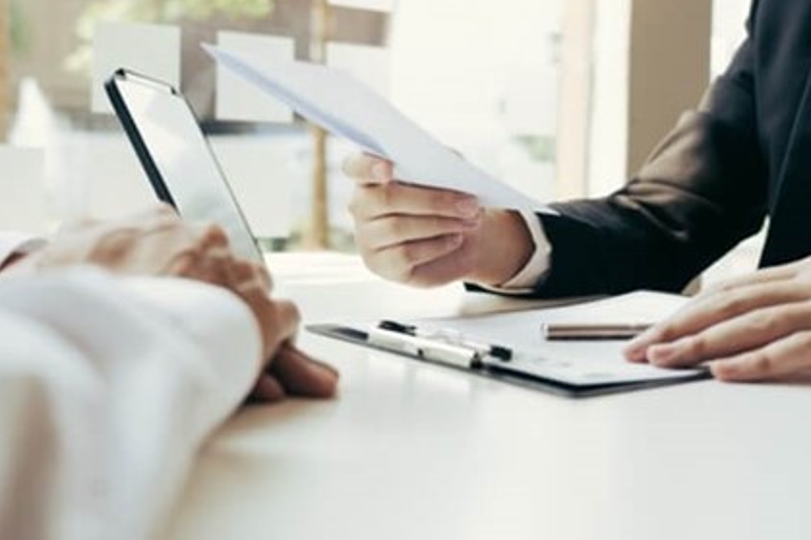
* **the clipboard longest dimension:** 0.25 m.
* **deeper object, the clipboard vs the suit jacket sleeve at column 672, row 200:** The suit jacket sleeve.
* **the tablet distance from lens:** 1.20 m.
